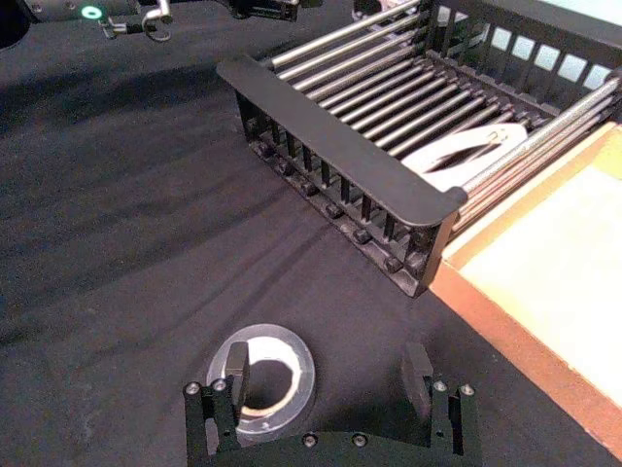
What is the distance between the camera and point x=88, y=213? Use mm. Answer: Approximately 329 mm
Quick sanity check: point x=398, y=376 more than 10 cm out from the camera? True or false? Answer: True
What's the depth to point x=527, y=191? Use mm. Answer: Approximately 258 mm
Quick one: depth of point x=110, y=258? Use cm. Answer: Approximately 30 cm
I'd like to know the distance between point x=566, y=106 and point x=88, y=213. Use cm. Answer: Approximately 43 cm
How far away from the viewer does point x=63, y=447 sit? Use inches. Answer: Approximately 9 in
